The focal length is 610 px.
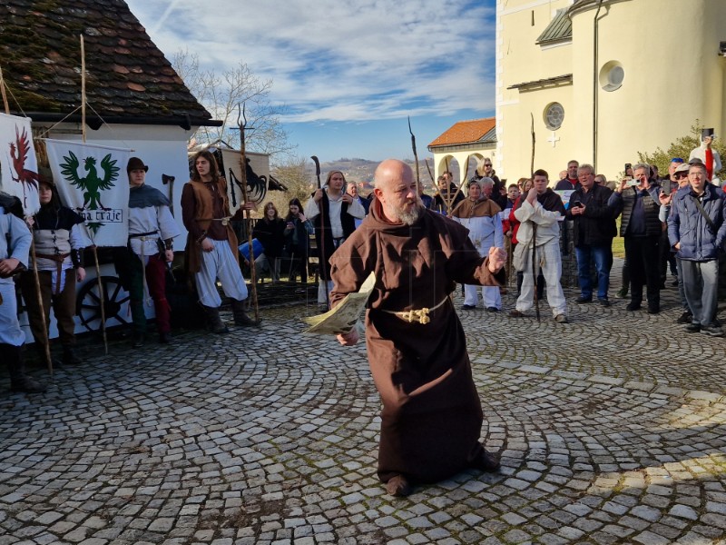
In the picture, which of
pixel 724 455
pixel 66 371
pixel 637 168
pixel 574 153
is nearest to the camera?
pixel 724 455

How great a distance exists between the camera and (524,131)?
108 ft

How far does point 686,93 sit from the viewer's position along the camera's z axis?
81.1 ft

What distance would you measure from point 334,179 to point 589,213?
160 inches

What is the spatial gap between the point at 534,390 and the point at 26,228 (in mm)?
5245

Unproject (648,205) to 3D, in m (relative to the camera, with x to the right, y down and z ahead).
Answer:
(4.25, -0.99, 9.14)

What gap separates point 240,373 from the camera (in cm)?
667

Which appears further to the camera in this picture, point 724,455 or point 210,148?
point 210,148

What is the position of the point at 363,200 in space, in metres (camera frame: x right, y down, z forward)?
(0.01, -1.46, 12.44)

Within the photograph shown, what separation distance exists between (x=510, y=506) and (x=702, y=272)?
5.59 metres

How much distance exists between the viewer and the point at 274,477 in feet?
13.7

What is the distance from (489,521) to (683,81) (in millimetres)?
26078

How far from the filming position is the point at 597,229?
9.70 meters

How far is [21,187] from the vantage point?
6543 mm

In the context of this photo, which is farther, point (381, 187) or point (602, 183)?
point (602, 183)

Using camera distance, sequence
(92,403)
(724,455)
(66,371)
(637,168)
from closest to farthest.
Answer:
(724,455) < (92,403) < (66,371) < (637,168)

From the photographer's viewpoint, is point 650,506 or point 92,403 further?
point 92,403

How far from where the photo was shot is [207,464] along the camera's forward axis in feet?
14.5

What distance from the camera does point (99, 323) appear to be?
8.59m

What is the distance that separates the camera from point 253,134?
105ft

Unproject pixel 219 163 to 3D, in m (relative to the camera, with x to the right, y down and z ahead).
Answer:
(-2.29, -1.74, 9.79)

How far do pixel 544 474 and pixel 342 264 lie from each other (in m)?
1.92

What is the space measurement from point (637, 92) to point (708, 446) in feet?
80.7
